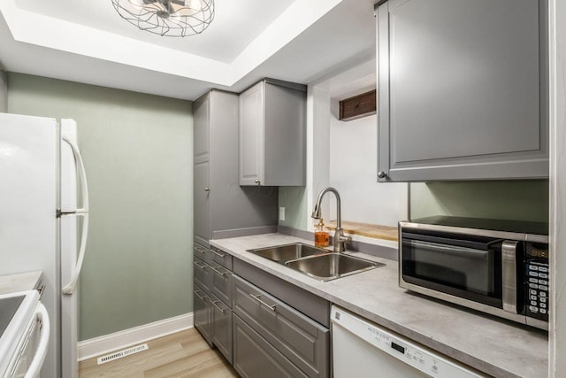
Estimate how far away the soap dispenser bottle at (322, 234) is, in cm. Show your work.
Edges: (321, 218), (321, 247)
Actual size: about 21.5 cm
Apparent size = 247 - 218 = 29 px
Focal length: about 280 px
Distance from the camera = focal length * actual size / apparent size = 280 * 21.5 / 29 = 207.6 cm
